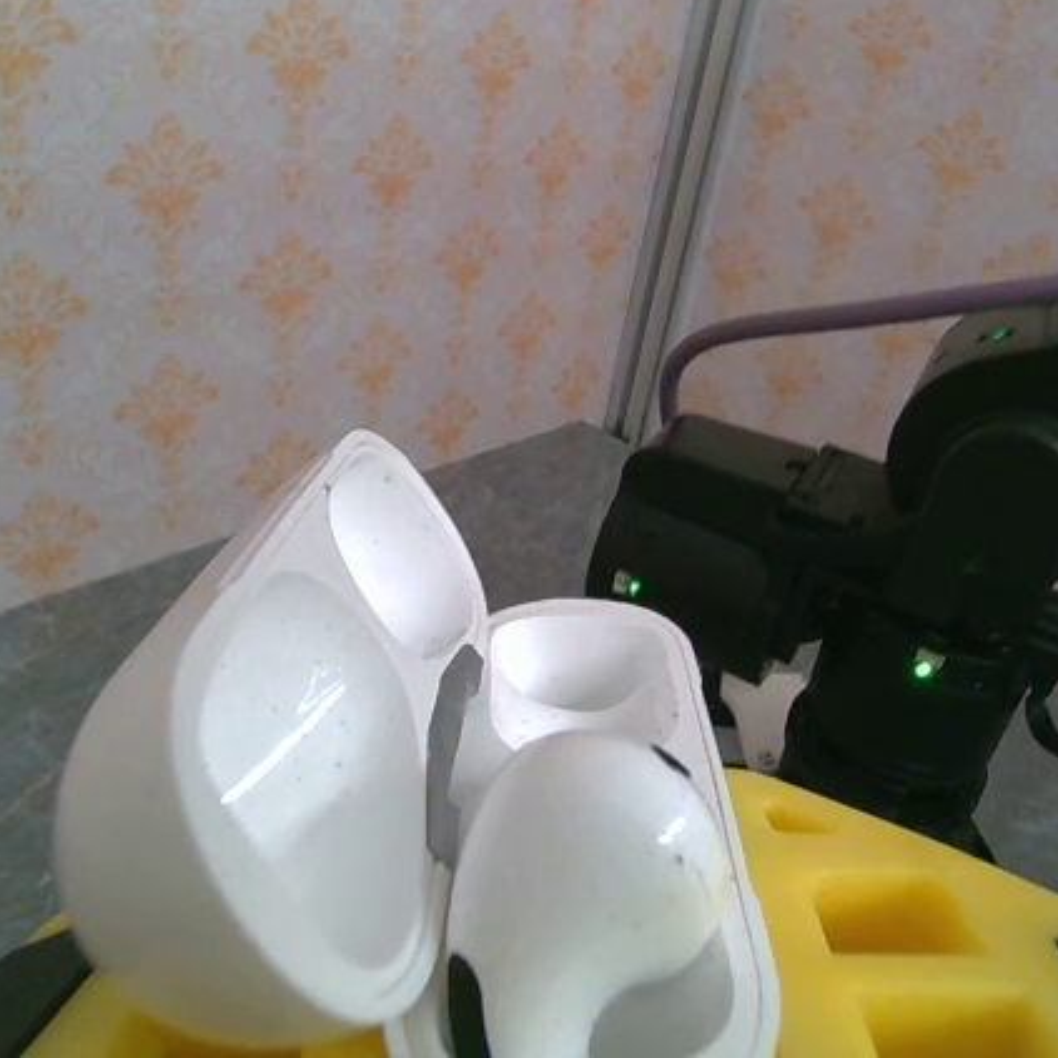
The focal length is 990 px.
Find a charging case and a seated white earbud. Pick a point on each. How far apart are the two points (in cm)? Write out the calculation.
Charging case: at (249, 876), depth ≈ 5.0 cm
Seated white earbud: at (595, 888), depth ≈ 5.1 cm
Offset in the image plane ≈ 1.8 cm
Depth offset = 5.1 − 5.0 = 0.1 cm
Total distance = √(offset in the image plane² + depth offset²) = √(1.8² + 0.1²) = 1.8 cm
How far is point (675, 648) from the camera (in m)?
0.092
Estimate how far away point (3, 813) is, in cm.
40.2
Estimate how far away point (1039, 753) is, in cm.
55.8
